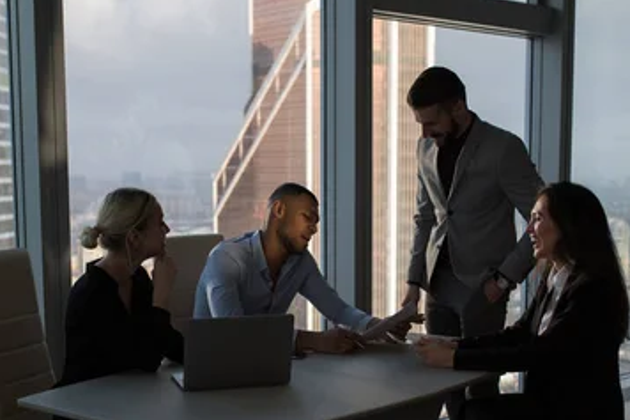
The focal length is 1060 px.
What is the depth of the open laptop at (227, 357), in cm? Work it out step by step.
Endpoints: (183, 355), (294, 349)
Physical size ≈ 29.8 cm
Size in the image = sqrt((294 - 183)^2 + (355 - 349)^2) = 111 px
Depth = focal length * physical size / size in the image = 1060 * 29.8 / 111 = 284.6 cm
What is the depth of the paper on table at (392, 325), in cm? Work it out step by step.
Endpoints: (361, 339), (417, 309)
Physical size ≈ 20.6 cm
Size in the image = sqrt((417 - 361)^2 + (339 - 309)^2) = 64 px
Depth = focal length * physical size / size in the image = 1060 * 20.6 / 64 = 341.2 cm
